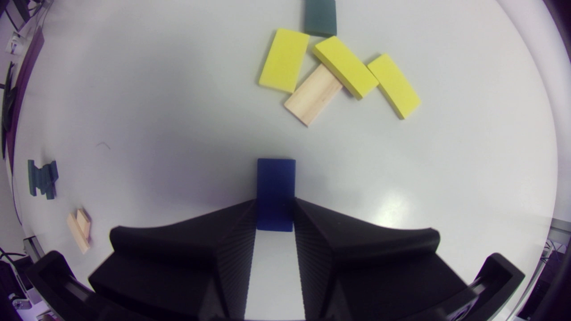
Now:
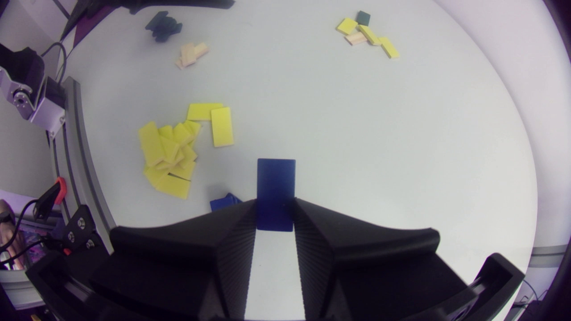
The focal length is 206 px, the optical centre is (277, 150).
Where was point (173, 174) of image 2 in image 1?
out of view
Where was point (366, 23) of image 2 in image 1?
[332, 29]
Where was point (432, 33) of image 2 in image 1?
out of view
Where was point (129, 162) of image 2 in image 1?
out of view
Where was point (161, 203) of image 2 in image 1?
out of view
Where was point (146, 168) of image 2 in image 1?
out of view
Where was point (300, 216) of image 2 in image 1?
on the gripper
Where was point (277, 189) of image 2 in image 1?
moved
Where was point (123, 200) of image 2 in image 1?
out of view
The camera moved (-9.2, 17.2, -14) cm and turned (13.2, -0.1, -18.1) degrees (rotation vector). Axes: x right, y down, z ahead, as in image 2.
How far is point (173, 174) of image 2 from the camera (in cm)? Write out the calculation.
Same point in image 1: out of view, so can't triangulate
Depth ≈ 20.5 cm
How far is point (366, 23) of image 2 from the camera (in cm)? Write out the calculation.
Same point in image 1: (332, 29)
Lens distortion: too large to triangulate
Depth ≈ 26.6 cm
